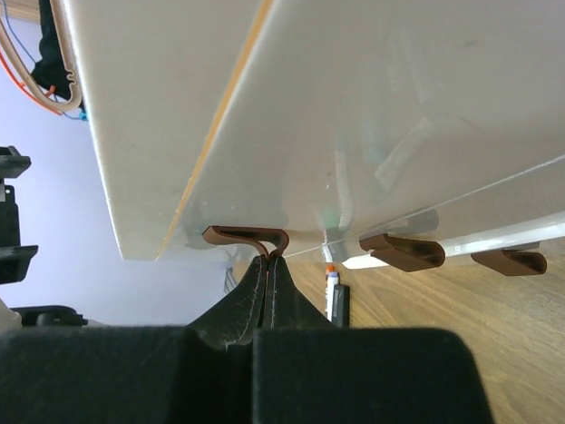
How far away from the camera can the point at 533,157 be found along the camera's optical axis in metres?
0.079

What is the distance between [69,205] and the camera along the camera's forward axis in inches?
32.17

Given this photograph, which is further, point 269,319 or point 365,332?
point 269,319

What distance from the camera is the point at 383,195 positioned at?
0.103 m

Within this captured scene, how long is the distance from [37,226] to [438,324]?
2.804 feet

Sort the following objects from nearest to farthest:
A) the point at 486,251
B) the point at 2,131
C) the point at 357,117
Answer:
the point at 357,117
the point at 486,251
the point at 2,131

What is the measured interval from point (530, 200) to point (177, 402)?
0.122 meters

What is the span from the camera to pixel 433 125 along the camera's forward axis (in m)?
0.065

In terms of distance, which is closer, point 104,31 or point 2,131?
point 104,31

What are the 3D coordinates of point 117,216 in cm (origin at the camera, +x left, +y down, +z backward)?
(5.2, 0.1, -11.1)

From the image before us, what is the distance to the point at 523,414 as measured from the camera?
9.00 inches

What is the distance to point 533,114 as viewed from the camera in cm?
6.2

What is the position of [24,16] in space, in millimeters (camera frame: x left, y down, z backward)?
(509, -385, -704)

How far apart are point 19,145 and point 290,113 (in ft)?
2.960

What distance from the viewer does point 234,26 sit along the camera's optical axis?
0.041 meters

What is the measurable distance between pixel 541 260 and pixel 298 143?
193 millimetres

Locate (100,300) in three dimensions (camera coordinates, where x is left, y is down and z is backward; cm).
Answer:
(46.5, 22.4, -90.2)

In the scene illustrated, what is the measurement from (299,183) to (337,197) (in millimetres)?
17

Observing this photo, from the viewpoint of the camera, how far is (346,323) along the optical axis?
1.381 feet

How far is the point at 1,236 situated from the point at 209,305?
0.801 meters

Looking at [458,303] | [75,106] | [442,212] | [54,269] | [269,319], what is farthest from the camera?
[54,269]

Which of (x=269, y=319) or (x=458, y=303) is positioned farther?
(x=458, y=303)

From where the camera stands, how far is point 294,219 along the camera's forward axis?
0.411 ft
